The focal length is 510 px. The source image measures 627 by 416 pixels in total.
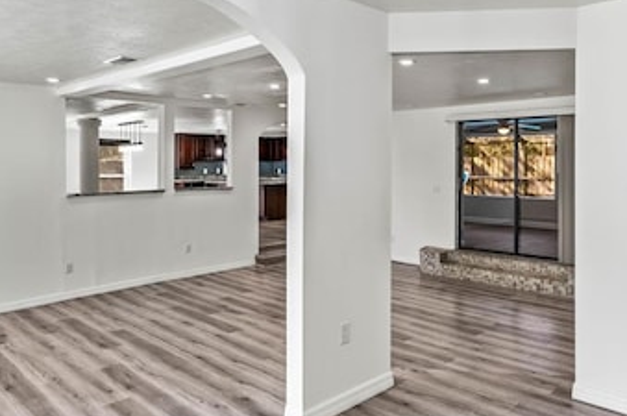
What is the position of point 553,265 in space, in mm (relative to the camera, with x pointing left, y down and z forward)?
(-2885, 668, 6016)

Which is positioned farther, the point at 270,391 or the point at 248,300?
the point at 248,300

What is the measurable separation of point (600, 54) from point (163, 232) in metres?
5.51

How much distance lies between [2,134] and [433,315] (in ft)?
16.1

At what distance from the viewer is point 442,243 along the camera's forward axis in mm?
7396

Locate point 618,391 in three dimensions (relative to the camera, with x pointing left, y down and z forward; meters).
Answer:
(-1.83, 1.09, 3.04)

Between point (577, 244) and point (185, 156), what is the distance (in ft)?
34.4

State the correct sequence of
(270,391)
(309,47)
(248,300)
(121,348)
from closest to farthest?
1. (309,47)
2. (270,391)
3. (121,348)
4. (248,300)

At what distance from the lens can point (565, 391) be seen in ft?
10.9

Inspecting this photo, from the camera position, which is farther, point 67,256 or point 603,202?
point 67,256

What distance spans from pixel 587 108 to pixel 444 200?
4344 millimetres

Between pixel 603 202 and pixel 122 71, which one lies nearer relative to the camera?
pixel 603 202

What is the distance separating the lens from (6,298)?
574cm

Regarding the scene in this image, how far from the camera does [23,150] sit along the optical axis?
5759 millimetres

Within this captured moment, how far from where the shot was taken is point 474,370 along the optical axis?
372cm

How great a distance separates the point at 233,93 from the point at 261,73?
1487 millimetres

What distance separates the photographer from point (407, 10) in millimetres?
3224

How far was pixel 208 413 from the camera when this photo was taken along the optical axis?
127 inches

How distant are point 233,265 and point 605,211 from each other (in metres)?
5.49

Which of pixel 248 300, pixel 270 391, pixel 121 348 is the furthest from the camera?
pixel 248 300

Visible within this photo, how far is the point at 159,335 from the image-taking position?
4709 millimetres

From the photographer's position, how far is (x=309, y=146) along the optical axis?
2888 millimetres

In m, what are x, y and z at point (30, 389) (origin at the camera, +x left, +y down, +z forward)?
(1.89, 1.20, 3.65)
